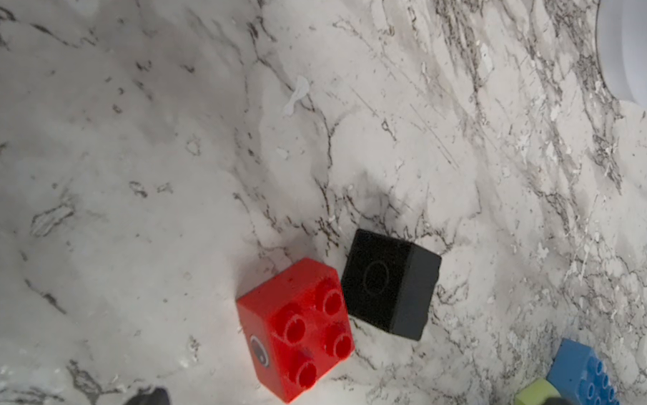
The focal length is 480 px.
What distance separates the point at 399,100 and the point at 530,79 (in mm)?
114

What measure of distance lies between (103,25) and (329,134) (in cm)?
8.9

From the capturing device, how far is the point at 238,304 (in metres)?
0.174

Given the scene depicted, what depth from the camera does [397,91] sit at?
0.698 ft

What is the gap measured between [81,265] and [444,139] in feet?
0.545

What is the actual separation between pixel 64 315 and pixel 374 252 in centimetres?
10.7

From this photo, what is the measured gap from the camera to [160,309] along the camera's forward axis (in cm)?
16.0

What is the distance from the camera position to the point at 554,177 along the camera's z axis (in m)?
0.308

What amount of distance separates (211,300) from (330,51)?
0.097m

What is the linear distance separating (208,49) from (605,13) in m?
0.300

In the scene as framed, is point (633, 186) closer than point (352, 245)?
No

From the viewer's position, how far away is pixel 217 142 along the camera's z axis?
0.536ft

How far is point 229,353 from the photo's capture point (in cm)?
17.7

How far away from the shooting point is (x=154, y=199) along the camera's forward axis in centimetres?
15.3

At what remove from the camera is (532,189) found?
11.56 inches

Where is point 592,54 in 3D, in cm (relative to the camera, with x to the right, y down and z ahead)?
(19.3, -10.0, 32.7)

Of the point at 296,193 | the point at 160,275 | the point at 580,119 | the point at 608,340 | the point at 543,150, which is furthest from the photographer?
the point at 608,340

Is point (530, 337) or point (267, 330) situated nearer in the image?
point (267, 330)

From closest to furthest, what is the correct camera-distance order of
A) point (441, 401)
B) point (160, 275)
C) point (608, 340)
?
point (160, 275) → point (441, 401) → point (608, 340)

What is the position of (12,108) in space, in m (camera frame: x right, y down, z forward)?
(-0.081, -0.024, 0.128)

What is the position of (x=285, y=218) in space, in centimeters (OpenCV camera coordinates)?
(-1.4, 0.5, 18.4)

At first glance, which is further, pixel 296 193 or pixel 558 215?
pixel 558 215

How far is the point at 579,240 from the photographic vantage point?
0.338 meters
